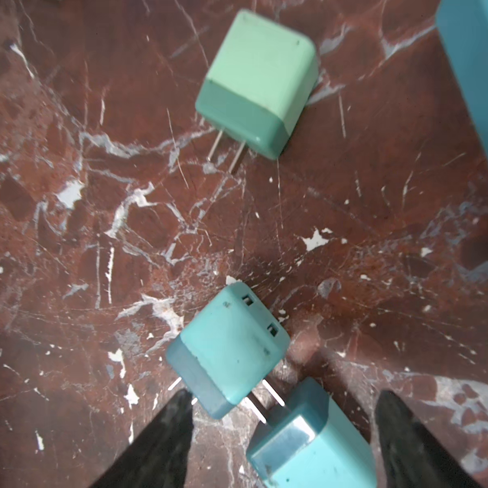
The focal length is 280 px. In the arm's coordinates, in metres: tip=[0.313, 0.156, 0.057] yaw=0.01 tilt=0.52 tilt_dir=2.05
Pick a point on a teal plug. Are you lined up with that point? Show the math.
Teal plug: pixel (312, 447)
Spot straight below the gripper: (302, 348)
Gap right in the image ≈ 0.009 m
Gap up in the image ≈ -0.029 m
Image right, in the arm's axes = (cos(yaw), sin(yaw)) = (cos(0.01), sin(0.01)) = (1.000, 0.010)
Image up, in the arm's axes = (-sin(yaw), cos(yaw)) = (-0.010, 1.000)
Move = gap right · image right + gap up · image up = 0.009 · (1.000, 0.010) + (-0.029) · (-0.010, 1.000) = (0.009, -0.029) m
New position = tip + move = (0.313, 0.156) + (0.009, -0.029) = (0.322, 0.127) m
Distance to move = √(0.009² + (-0.029)²) = 0.030 m
Lined up (within 0.02 m)? 0.030 ≥ 0.02, so no
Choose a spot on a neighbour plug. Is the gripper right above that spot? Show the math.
Neighbour plug: pixel (234, 351)
Spot straight below the gripper: (302, 348)
Gap right in the image ≈ -0.026 m
Gap up in the image ≈ 0.006 m
Image right, in the arm's axes = (cos(yaw), sin(yaw)) = (cos(0.01), sin(0.01)) = (1.000, 0.010)
Image up, in the arm's axes = (-sin(yaw), cos(yaw)) = (-0.010, 1.000)
Move = gap right · image right + gap up · image up = -0.026 · (1.000, 0.010) + 0.006 · (-0.010, 1.000) = (-0.026, 0.006) m
New position = tip + move = (0.313, 0.156) + (-0.026, 0.006) = (0.287, 0.162) m
Distance to move = √((-0.026)² + 0.006²) = 0.027 m
Lined up (within 0.02 m)? 0.027 ≥ 0.02, so no
